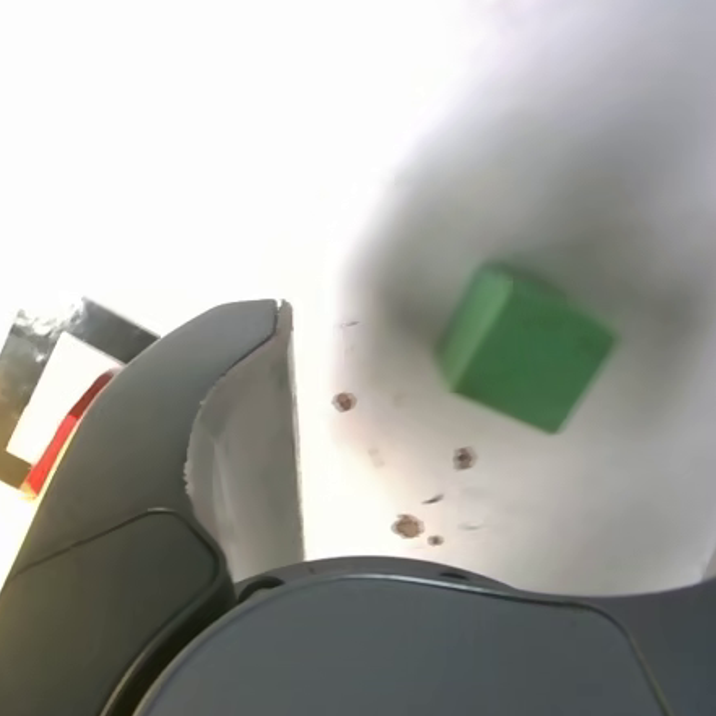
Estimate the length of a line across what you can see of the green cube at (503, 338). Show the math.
Real size ≈ 5.3 cm
Edge pixels: (455, 312), (590, 386)
Size in pixels = √((590 − 455)² + (386 − 312)²) = 154 px
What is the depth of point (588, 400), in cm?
24.6
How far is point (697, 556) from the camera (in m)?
0.270
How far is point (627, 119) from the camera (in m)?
0.209
